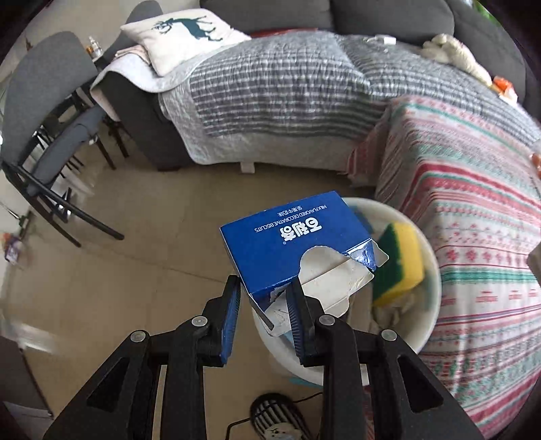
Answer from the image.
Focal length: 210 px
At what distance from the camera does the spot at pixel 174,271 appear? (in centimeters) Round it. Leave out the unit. 54
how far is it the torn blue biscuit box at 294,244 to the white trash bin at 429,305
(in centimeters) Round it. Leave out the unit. 15
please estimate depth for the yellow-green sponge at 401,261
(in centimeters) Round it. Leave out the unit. 15
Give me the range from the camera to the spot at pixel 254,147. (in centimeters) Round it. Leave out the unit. 55
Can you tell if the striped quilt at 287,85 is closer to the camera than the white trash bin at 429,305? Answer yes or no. no
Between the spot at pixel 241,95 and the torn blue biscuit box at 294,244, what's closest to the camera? torn blue biscuit box at 294,244
